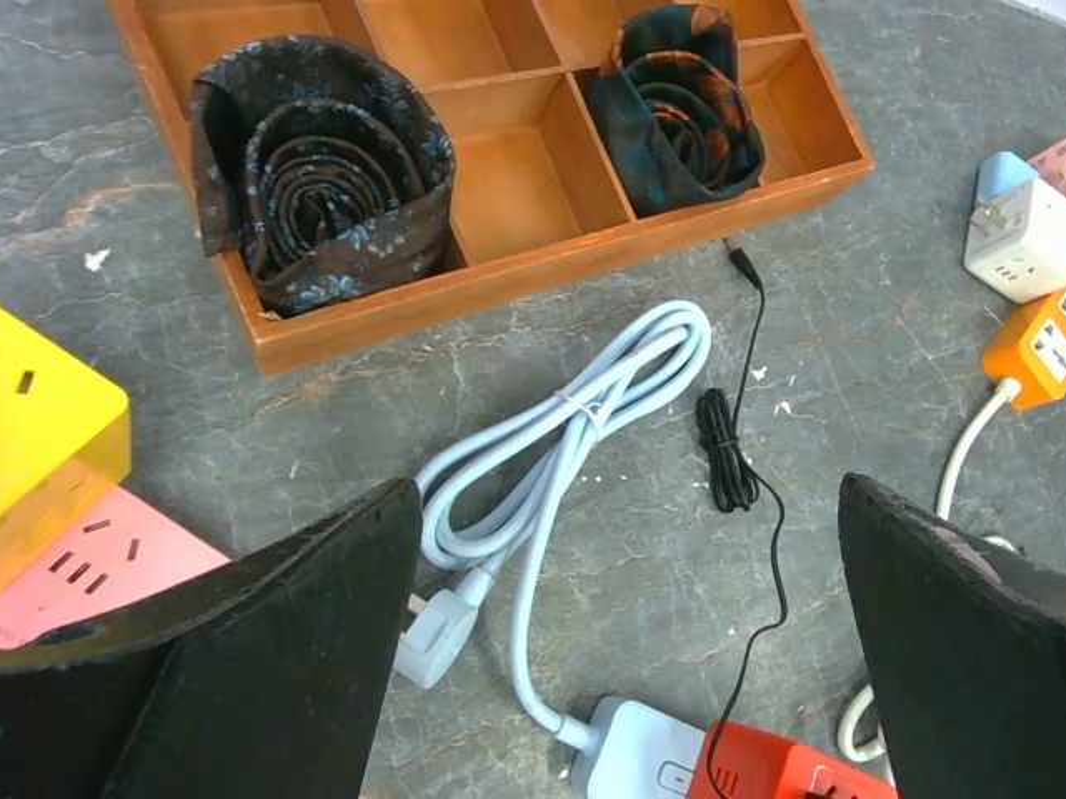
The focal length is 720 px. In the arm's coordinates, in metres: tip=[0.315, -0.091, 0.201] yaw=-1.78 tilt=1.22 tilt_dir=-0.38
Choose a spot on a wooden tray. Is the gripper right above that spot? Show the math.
Wooden tray: pixel (537, 150)
Going straight down, the gripper lands at: (460, 560)
Error right in the picture ≈ 0.028 m
Error up in the picture ≈ 0.212 m
Picture right, in the arm's axes = (cos(yaw), sin(yaw)) = (cos(-1.78), sin(-1.78)) = (-0.208, -0.978)
Picture up, in the arm's axes = (-sin(yaw), cos(yaw)) = (0.978, -0.208)
Move = error right * picture right + error up * picture up = 0.028 * (-0.208, -0.978) + 0.212 * (0.978, -0.208) = (0.202, -0.071) m
New position = tip + move = (0.315, -0.091) + (0.202, -0.071) = (0.517, -0.162) m
Length of the move = sqrt(0.202^2 + (-0.071)^2) = 0.214 m
Lined up (within 0.02 m)? 0.214 >= 0.02, so no
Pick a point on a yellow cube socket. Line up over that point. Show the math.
Yellow cube socket: pixel (4, 425)
Going straight down, the gripper lands at: (460, 560)
Error right in the picture ≈ -0.136 m
Error up in the picture ≈ 0.024 m
Picture right, in the arm's axes = (cos(yaw), sin(yaw)) = (cos(-1.78), sin(-1.78)) = (-0.208, -0.978)
Picture up, in the arm's axes = (-sin(yaw), cos(yaw)) = (0.978, -0.208)
Move = error right * picture right + error up * picture up = -0.136 * (-0.208, -0.978) + 0.024 * (0.978, -0.208) = (0.052, 0.128) m
New position = tip + move = (0.315, -0.091) + (0.052, 0.128) = (0.367, 0.037) m
Length of the move = sqrt(0.052^2 + 0.128^2) = 0.138 m
Already lined up (within 0.02 m)? 0.138 >= 0.02, so no
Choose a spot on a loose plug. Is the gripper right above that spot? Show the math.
Loose plug: pixel (425, 640)
Going straight down, the gripper lands at: (460, 560)
Error right in the picture ≈ -0.014 m
Error up in the picture ≈ -0.032 m
Picture right, in the arm's axes = (cos(yaw), sin(yaw)) = (cos(-1.78), sin(-1.78)) = (-0.208, -0.978)
Picture up, in the arm's axes = (-sin(yaw), cos(yaw)) = (0.978, -0.208)
Move = error right * picture right + error up * picture up = -0.014 * (-0.208, -0.978) + (-0.032) * (0.978, -0.208) = (-0.028, 0.020) m
New position = tip + move = (0.315, -0.091) + (-0.028, 0.020) = (0.287, -0.071) m
Length of the move = sqrt((-0.028)^2 + 0.020^2) = 0.034 m
Lined up (within 0.02 m)? 0.034 >= 0.02, so no
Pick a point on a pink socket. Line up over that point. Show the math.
Pink socket: pixel (70, 575)
Going straight down, the gripper lands at: (460, 560)
Error right in the picture ≈ -0.129 m
Error up in the picture ≈ -0.011 m
Picture right, in the arm's axes = (cos(yaw), sin(yaw)) = (cos(-1.78), sin(-1.78)) = (-0.208, -0.978)
Picture up, in the arm's axes = (-sin(yaw), cos(yaw)) = (0.978, -0.208)
Move = error right * picture right + error up * picture up = -0.129 * (-0.208, -0.978) + (-0.011) * (0.978, -0.208) = (0.016, 0.128) m
New position = tip + move = (0.315, -0.091) + (0.016, 0.128) = (0.331, 0.037) m
Length of the move = sqrt(0.016^2 + 0.128^2) = 0.129 m
Already lined up (within 0.02 m)? 0.129 >= 0.02, so no
